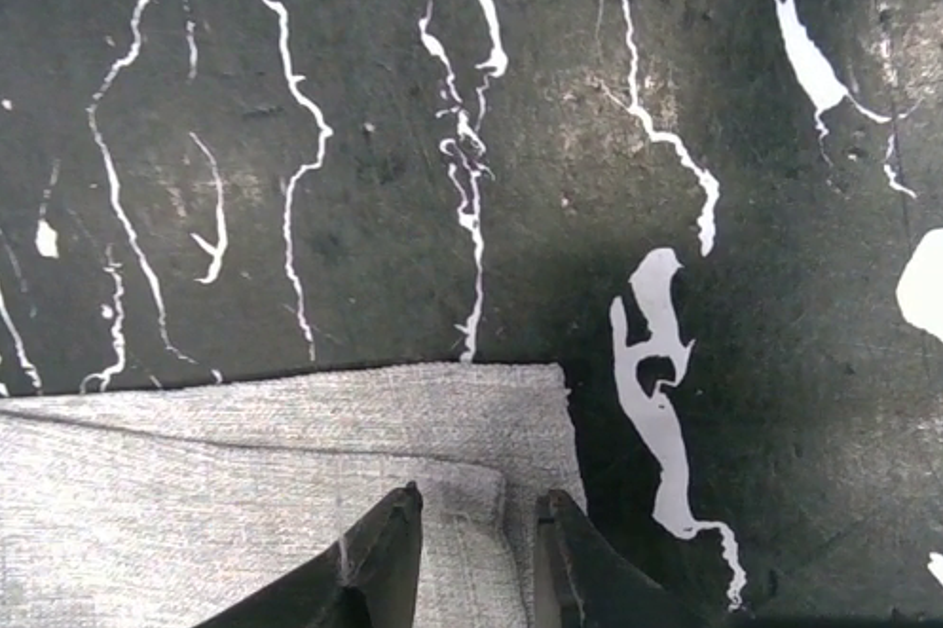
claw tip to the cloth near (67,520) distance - 0.103 m
